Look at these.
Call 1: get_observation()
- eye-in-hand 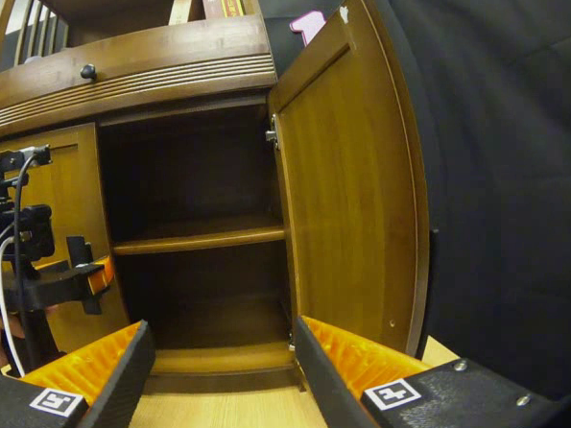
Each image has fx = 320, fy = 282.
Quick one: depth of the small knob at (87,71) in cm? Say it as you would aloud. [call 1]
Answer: thirty-five centimetres
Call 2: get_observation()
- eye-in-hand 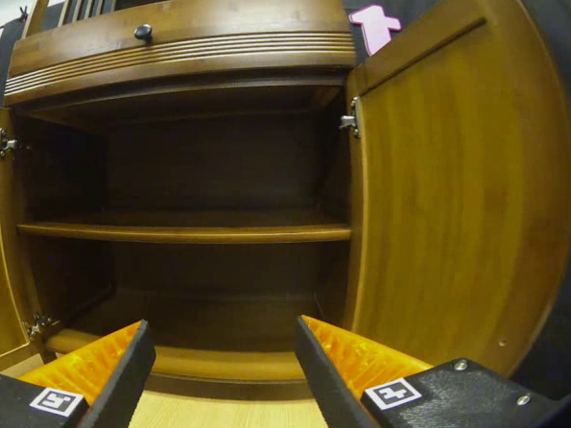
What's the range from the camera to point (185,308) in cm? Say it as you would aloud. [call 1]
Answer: seventy-nine centimetres
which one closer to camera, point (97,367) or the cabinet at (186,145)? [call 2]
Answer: point (97,367)
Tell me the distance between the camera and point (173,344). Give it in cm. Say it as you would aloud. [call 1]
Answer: sixty centimetres
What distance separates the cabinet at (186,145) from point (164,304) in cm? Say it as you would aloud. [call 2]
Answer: forty-seven centimetres
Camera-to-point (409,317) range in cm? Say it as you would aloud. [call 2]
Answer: twenty-six centimetres
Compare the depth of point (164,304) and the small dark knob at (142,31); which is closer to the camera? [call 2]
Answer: the small dark knob at (142,31)
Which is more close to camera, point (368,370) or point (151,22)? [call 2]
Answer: point (368,370)
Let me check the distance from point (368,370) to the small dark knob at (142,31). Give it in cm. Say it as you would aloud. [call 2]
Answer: forty-seven centimetres
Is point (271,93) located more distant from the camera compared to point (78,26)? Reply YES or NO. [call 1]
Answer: NO
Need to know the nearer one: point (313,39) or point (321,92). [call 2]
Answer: point (313,39)
